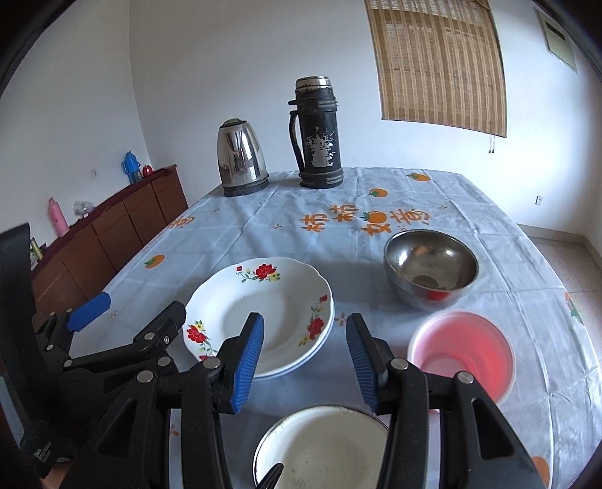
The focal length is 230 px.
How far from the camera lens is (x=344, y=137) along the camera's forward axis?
168.0cm

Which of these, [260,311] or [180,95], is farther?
[180,95]

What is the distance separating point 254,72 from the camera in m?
1.444

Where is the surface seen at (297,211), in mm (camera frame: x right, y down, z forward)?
(-14, -112, 538)

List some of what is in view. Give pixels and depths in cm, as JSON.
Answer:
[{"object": "steel bowl", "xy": [430, 267], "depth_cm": 27.6}, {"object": "red plastic bowl", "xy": [463, 353], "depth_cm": 19.1}, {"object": "white enamel bowl", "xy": [324, 447], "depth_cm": 15.0}]

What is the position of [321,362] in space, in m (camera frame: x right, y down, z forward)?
(0.019, 0.111, 0.230)

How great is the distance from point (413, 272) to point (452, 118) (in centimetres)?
189.1

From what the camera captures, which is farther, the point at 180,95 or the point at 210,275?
the point at 180,95

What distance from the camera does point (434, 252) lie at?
28.1 cm

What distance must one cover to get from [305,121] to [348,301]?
0.499 metres

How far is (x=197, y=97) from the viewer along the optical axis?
1651 mm

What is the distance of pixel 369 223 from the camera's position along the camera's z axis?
0.452 metres

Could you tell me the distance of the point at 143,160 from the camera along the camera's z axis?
209.4 cm

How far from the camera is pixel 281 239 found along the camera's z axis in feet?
1.448

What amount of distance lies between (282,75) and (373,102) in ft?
2.502

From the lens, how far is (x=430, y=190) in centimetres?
57.9

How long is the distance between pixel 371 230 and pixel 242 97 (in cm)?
191.3

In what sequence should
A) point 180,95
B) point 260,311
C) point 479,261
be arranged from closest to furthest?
point 260,311, point 479,261, point 180,95
